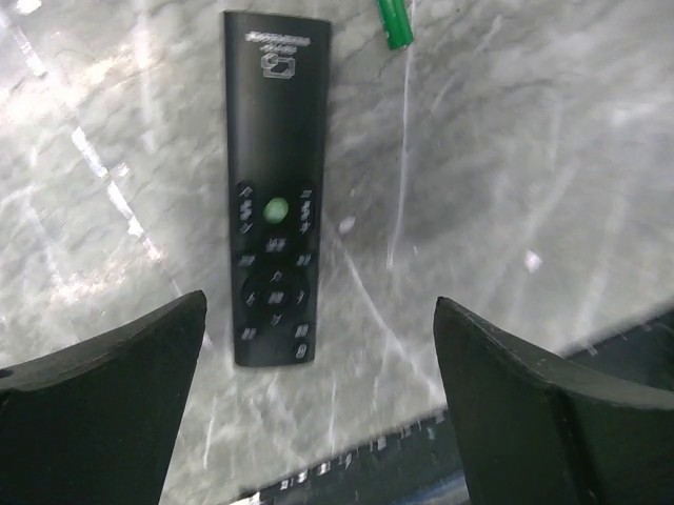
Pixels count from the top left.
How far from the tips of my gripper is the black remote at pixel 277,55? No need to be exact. 0.09 meters
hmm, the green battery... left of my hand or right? right
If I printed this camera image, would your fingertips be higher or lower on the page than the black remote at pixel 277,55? lower
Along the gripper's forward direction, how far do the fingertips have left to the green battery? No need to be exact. 0.09 meters
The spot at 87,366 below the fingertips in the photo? yes
